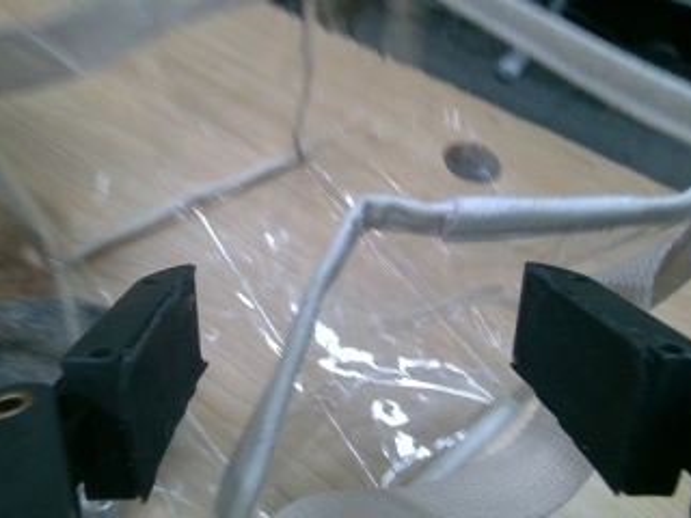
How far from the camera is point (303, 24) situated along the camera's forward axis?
495 mm

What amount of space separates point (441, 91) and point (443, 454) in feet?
1.096

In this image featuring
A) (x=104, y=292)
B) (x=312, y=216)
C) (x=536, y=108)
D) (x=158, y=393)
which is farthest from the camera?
(x=536, y=108)

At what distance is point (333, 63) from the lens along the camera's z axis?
1.517ft

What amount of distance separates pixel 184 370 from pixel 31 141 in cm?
36.7

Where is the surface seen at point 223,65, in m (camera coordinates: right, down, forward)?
(-0.117, -0.184, 0.440)

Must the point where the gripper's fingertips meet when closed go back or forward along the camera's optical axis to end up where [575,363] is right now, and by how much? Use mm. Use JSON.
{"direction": "back", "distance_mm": 28}

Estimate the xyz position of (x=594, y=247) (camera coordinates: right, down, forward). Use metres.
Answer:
(0.189, -0.009, 0.368)

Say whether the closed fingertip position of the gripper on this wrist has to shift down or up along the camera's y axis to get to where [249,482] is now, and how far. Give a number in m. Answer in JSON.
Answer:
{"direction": "down", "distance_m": 0.112}

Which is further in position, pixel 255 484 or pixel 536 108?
pixel 536 108

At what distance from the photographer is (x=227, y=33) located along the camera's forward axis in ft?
1.543

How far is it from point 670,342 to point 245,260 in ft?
0.912

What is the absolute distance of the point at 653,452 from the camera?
72mm

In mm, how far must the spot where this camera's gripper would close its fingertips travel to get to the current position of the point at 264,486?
182

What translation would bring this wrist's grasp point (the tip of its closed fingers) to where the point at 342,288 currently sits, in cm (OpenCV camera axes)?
(-0.5, 1.3, 20.8)

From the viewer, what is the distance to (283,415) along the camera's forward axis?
26.8cm

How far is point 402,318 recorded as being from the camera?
31.3cm

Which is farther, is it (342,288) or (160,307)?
(342,288)

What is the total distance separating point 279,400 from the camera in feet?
0.890

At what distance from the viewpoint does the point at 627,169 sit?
42.7 centimetres

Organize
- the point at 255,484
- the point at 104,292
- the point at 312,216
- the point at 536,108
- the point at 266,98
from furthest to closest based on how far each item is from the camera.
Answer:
1. the point at 536,108
2. the point at 266,98
3. the point at 312,216
4. the point at 104,292
5. the point at 255,484

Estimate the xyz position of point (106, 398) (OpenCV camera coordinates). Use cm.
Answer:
(-3.3, 2.0, 6.4)

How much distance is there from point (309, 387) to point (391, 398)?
4.9 cm

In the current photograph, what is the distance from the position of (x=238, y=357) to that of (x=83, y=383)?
0.743ft

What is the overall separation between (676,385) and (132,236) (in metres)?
0.321

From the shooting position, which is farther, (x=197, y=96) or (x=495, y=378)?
(x=197, y=96)

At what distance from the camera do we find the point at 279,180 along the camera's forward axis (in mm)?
367
